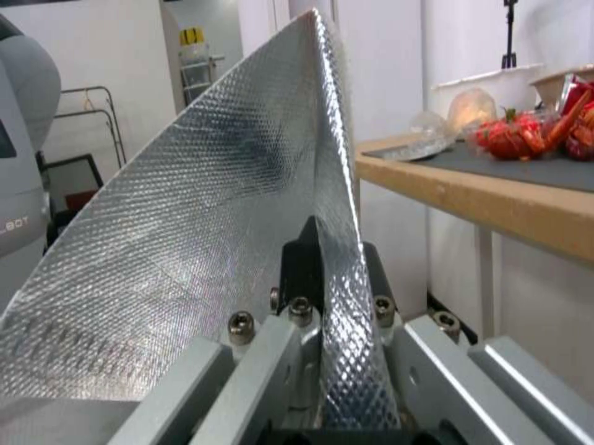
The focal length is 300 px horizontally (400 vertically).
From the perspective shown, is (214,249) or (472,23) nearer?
(214,249)

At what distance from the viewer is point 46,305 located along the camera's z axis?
14.1 cm

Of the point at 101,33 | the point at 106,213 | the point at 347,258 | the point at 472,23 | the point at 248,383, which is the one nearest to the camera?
the point at 248,383

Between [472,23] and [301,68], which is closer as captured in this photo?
[301,68]

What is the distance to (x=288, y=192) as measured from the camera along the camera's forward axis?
170 millimetres

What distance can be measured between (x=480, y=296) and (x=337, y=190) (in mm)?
1163

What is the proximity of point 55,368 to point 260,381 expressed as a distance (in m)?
0.131

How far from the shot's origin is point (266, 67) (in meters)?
0.148

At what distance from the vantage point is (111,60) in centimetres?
282.4

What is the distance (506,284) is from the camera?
106.9 centimetres

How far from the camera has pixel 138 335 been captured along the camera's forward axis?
158 millimetres

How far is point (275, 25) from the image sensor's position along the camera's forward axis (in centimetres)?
118.6

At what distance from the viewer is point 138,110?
295.3 centimetres

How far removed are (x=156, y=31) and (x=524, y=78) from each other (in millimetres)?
3191

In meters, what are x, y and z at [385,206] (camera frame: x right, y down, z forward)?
(0.414, -0.064, 1.449)

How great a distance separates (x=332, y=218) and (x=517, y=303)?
47.10 inches

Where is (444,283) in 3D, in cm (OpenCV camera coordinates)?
(70.0, 21.3, 144.6)

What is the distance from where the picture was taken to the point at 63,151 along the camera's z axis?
2.732m

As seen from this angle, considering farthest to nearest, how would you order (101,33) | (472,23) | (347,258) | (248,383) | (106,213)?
(101,33) > (472,23) > (106,213) > (347,258) > (248,383)

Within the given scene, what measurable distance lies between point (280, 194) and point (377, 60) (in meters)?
1.307

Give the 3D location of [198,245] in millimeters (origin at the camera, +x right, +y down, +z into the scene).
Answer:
(-56, 9, 168)

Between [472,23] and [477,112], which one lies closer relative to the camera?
[477,112]

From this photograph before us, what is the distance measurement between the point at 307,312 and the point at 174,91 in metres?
3.417
